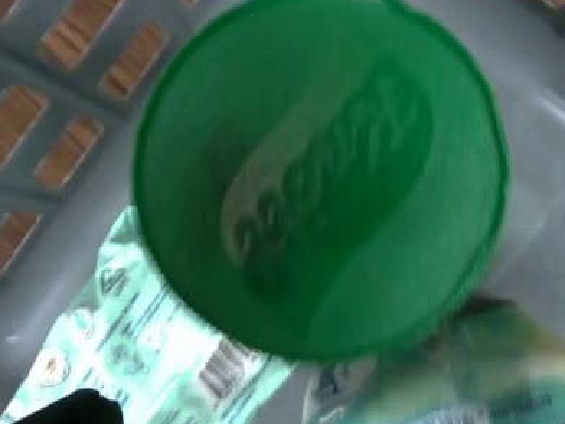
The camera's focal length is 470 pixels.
<question>Which side of the image, right or left, is nearer to the pale green pouch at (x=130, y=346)?</question>
<answer>Left</answer>
<question>Would `dist(the green lid) < dist(the pale green pouch)` evaluate to true, with dist measured from the camera?</question>
<answer>Yes</answer>
<question>Suppose the robot is aiming for the green lid but is positioned above the pale green pouch by mistake. To fix this, should it move left or right?</question>
<answer>Right</answer>
<question>If the teal pack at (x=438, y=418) were mistakenly moved to exactly where the green lid is, would it shift to the right or left?</question>
<answer>Left</answer>
<question>If a torch held at the camera lights two identical objects, which ends up lit more weakly, the pale green pouch or the green lid?</question>
<answer>The pale green pouch</answer>
<question>If this picture were rotated 90 degrees counterclockwise, which of the pale green pouch or the green lid would be further left?</question>
<answer>The green lid</answer>
